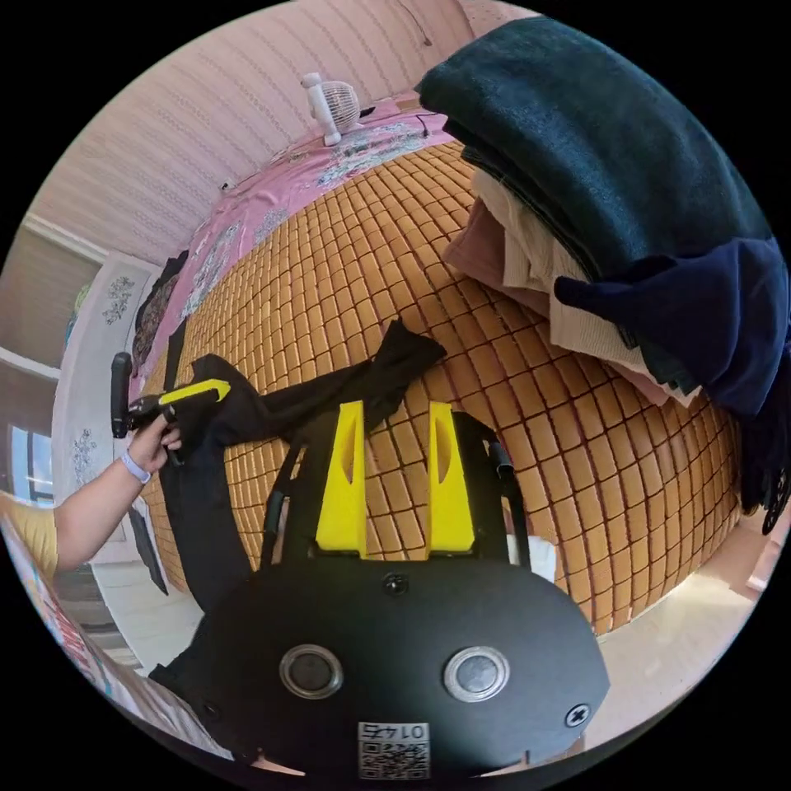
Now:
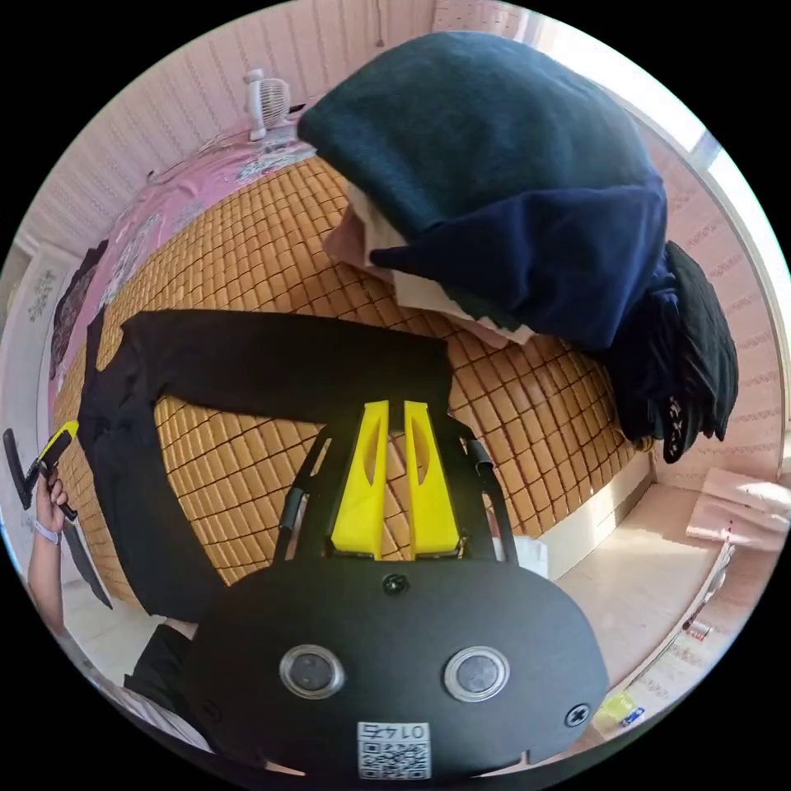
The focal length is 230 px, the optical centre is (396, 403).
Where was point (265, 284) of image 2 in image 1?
[369, 303]
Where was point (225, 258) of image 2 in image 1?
[316, 270]
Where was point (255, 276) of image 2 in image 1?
[355, 293]
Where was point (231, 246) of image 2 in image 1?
[323, 257]
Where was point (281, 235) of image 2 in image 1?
[382, 243]
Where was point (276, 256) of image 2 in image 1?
[379, 269]
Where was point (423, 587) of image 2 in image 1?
on the gripper
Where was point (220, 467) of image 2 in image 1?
hidden
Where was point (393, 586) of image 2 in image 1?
on the gripper
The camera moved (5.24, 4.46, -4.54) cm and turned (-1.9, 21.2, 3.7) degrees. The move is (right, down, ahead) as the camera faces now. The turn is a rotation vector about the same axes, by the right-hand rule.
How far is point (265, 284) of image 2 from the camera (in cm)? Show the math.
Match in image 1: (369, 303)
Lens distortion: too large to triangulate
Depth by eye: about 25.8 cm
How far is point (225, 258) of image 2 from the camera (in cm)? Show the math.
Match in image 1: (316, 270)
Lens distortion: too large to triangulate
Depth by eye: about 26.3 cm
